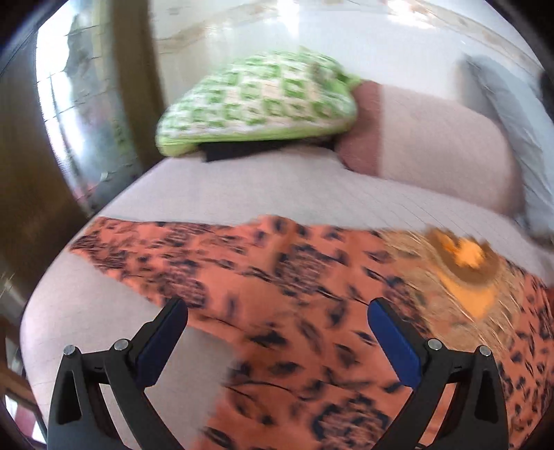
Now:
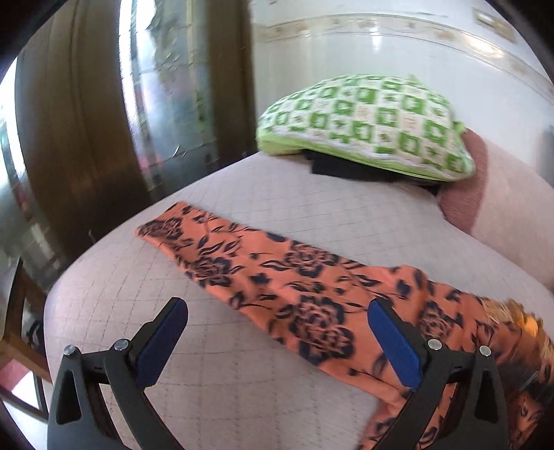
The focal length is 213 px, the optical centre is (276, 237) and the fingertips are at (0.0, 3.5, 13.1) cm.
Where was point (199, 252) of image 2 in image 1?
[109, 251]
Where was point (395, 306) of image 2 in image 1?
[249, 255]
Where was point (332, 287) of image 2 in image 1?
[195, 250]
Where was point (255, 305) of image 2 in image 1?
[135, 276]
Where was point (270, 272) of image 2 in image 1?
[152, 251]
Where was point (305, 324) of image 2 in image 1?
[171, 284]
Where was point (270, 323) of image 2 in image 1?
[144, 288]
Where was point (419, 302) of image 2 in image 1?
[280, 245]
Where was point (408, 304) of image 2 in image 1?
[264, 249]
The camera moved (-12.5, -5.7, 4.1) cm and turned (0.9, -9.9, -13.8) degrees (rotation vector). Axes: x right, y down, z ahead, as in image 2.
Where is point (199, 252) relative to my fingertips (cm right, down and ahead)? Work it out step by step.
Match in image 1: (109, 251)
Lens distortion: too large to triangulate
Depth ≈ 28.9 cm
Right of the camera ≈ -10.8 cm
Down from the camera ≈ 2.2 cm
From the fingertips = (right, down, depth) - fingertips = (-10.8, 2.2, 28.9) - (0.0, 3.5, 13.1) = (-10.8, -1.3, 15.8) cm
Would the fingertips close on that exact spot? no
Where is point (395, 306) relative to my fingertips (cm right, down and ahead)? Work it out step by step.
Match in image 1: (249, 255)
Lens distortion: too large to triangulate
Depth ≈ 20.0 cm
Right of the camera ≈ 13.2 cm
Down from the camera ≈ 7.7 cm
From the fingertips = (right, down, depth) - fingertips = (13.2, 7.7, 20.0) - (0.0, 3.5, 13.1) = (13.2, 4.2, 6.9) cm
Would the fingertips close on that exact spot? no
